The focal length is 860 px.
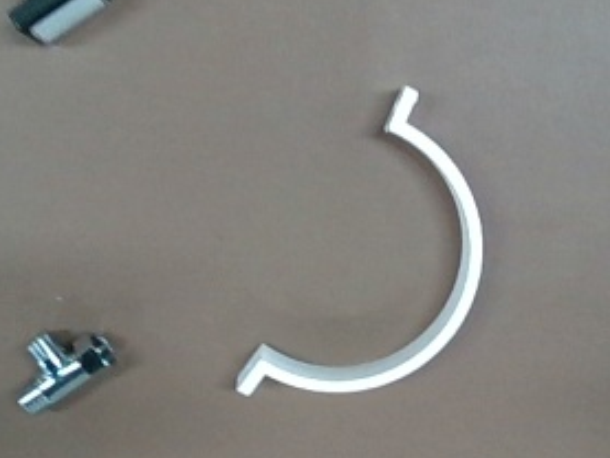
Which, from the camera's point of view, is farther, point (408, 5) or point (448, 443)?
point (448, 443)

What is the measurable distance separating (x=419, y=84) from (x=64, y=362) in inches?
9.87

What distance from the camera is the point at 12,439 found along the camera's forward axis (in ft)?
1.630

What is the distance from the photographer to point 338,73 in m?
0.476

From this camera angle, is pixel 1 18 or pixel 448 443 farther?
pixel 448 443

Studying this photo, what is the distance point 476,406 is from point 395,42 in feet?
0.709

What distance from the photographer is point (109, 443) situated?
0.499 meters

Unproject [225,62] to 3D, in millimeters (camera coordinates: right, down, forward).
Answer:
(-43, -90, 473)

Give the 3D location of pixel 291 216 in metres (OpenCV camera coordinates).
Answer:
(-0.008, -0.006, 0.485)

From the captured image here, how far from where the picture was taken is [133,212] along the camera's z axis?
48.2 centimetres

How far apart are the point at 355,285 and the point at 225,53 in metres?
0.148

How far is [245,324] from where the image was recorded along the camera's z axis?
492 millimetres

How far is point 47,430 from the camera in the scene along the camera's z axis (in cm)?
49.7

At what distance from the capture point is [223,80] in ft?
1.556

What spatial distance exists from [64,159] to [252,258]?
118mm

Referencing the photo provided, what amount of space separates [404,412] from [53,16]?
0.293 metres

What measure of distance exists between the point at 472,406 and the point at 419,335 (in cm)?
5.5

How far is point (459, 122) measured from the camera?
0.482 m

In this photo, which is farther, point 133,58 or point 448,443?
point 448,443

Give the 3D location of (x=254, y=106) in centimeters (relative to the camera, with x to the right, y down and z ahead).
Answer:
(-2.8, -6.7, 47.7)

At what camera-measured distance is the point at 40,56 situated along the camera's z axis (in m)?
0.469
